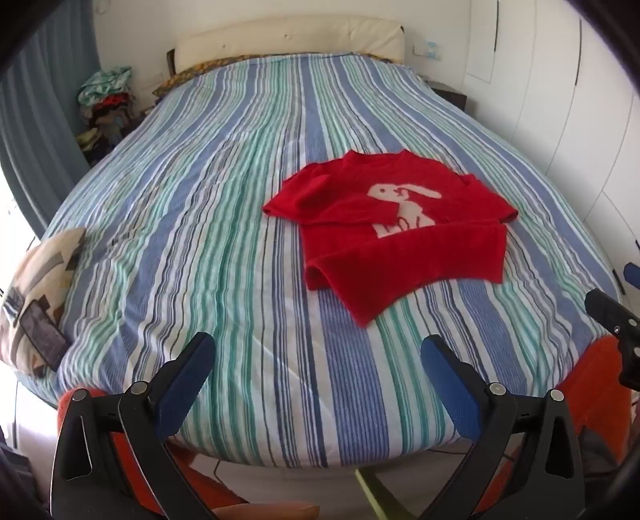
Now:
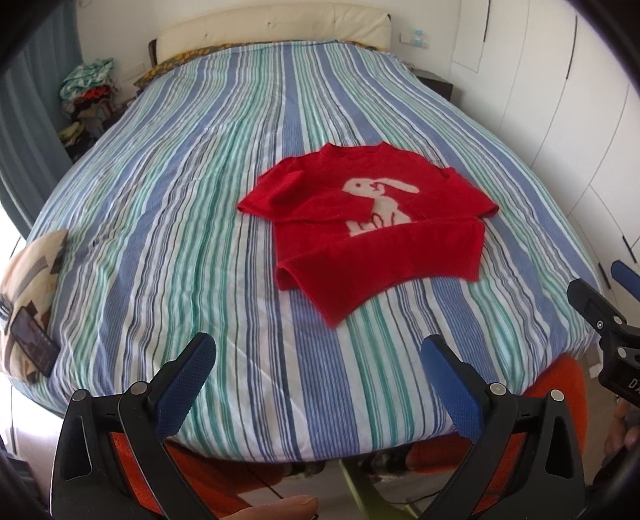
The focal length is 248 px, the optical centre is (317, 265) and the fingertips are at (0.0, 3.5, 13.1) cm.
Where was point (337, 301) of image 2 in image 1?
[367, 301]
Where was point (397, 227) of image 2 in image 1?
[422, 229]
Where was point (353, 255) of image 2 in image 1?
[382, 256]
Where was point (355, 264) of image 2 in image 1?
[384, 264]
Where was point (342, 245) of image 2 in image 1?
[371, 246]
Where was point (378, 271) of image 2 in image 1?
[407, 272]
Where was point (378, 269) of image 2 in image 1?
[406, 270]
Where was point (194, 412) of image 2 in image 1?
[212, 411]
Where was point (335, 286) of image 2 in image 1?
[365, 285]
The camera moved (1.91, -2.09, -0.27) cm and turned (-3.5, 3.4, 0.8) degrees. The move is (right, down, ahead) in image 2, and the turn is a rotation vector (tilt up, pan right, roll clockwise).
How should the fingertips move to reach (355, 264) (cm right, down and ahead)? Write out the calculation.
Match in image 1: (384, 264)
Lens distortion: small
Without the rotation = (384, 264) rotated by (3.5, -3.4, -0.8) degrees = (368, 248)
Parallax in y = 248 − 264 = -16 px
Pixels from centre = 248 − 265 = -17 px
Depth = (focal length × move down − pixels from centre × move ahead) / parallax = (248 × (-2.09) − (-17) × (-0.27)) / (-16) = (-518.32 − 4.59) / (-16) = -522.91 / (-16) = 32.7 cm
Right of the camera = (x − centre x) × depth / focal length = (355 − 317) × 32.7 / 248 = 5.0 cm
Down from the camera = (y − centre y) × depth / focal length = (264 − 265) × 32.7 / 248 = -0.1 cm
From the fingertips = (right, down, depth) − fingertips = (5.0, -0.1, 32.7) − (0.0, 3.5, 13.1) = (5.0, -3.6, 19.6) cm
Between the fingers? no
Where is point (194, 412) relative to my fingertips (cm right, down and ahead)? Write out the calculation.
Match in image 1: (212, 411)
Lens distortion: too large to triangulate
Depth by eye ≈ 22.9 cm
Right of the camera ≈ -14.6 cm
Down from the camera ≈ 17.5 cm
From the fingertips = (right, down, depth) − fingertips = (-14.6, 17.5, 22.9) − (0.0, 3.5, 13.1) = (-14.6, 14.0, 9.8) cm
Between the fingers? no
